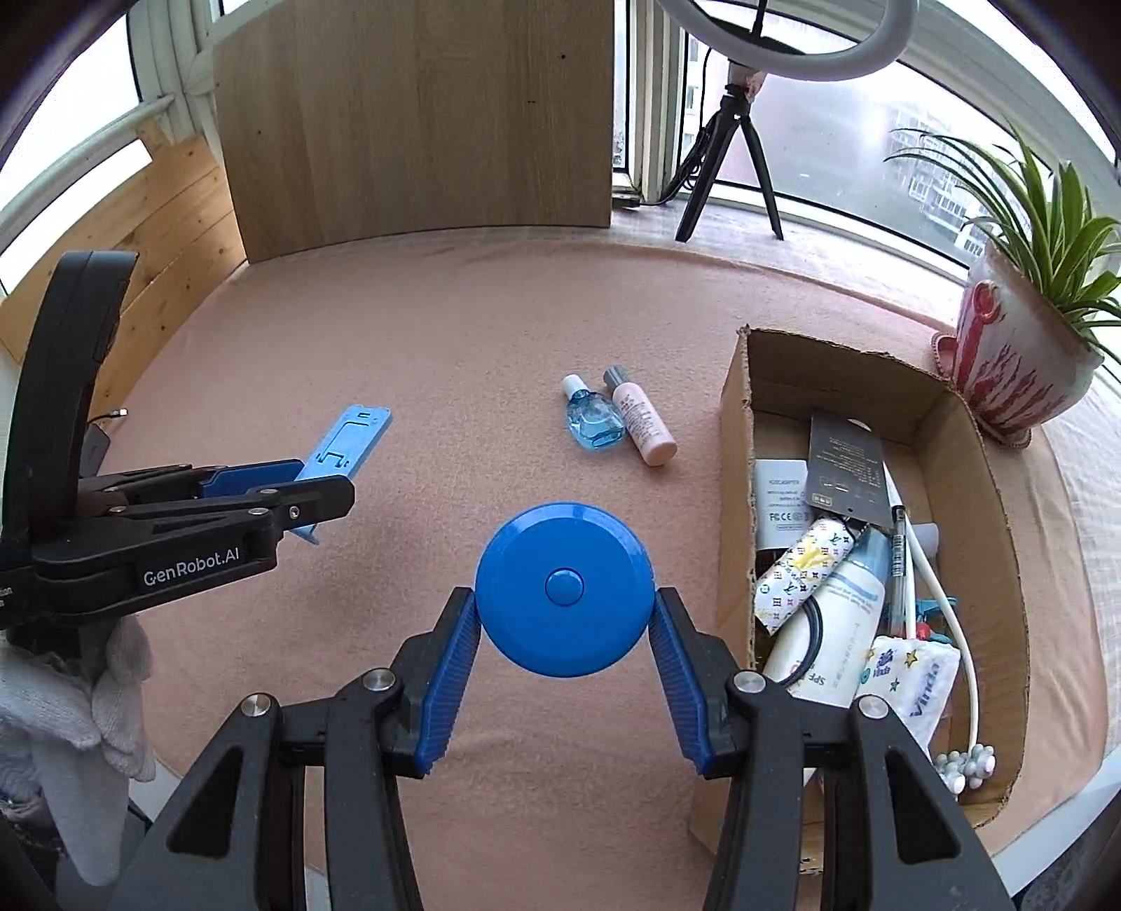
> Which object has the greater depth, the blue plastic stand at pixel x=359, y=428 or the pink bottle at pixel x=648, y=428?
the pink bottle
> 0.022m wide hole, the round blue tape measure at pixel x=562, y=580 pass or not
no
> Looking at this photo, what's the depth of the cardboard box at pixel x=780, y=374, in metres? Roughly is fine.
roughly 0.23m
